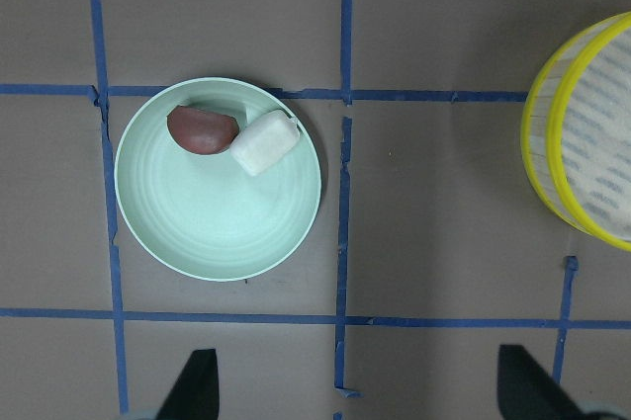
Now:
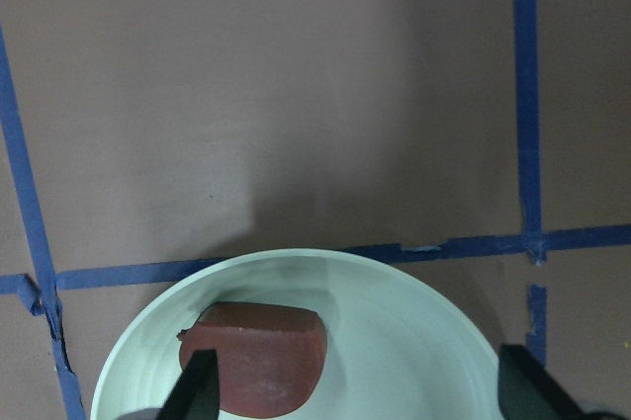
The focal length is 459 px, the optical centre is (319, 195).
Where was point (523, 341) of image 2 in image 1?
[339, 147]
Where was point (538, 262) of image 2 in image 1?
[348, 105]
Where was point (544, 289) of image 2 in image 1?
[350, 119]
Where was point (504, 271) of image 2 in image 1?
[331, 108]
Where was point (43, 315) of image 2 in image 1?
[98, 108]
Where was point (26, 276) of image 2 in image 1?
[92, 86]
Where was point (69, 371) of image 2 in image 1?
[108, 140]
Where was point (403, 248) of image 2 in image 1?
[282, 90]
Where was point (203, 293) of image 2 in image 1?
[182, 99]
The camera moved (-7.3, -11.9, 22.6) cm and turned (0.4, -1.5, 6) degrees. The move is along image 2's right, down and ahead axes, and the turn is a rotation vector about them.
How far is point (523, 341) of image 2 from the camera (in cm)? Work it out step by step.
Same point in image 1: (339, 147)
Lens distortion: small
Corrected for the turn = (339, 147) rotated by (-0.4, 1.5, -6) degrees = (346, 148)
Disparity in y = 148 − 341 = -193 px
Pixels from centre = 148 − 195 = -47 px
Depth = (focal length × move down − pixels from centre × move ahead) / disparity = (459 × (-11.9) − (-47) × 22.6) / (-193) = (-5462.1 − (-1062.2)) / (-193) = -4399.9 / (-193) = 22.8 cm
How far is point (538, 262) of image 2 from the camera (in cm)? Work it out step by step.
Same point in image 1: (348, 105)
Lens distortion: small
Corrected for the turn = (348, 105) rotated by (-0.4, 1.5, -6) degrees = (351, 105)
Disparity in x = 351 − 538 = -187 px
Pixels from centre = 351 − 319 = 32 px
Depth = (focal length × move right − pixels from centre × move ahead) / disparity = (459 × (-7.3) − 32 × 22.6) / (-187) = (-3350.7 − 723.2) / (-187) = -4073.9 / (-187) = 21.8 cm
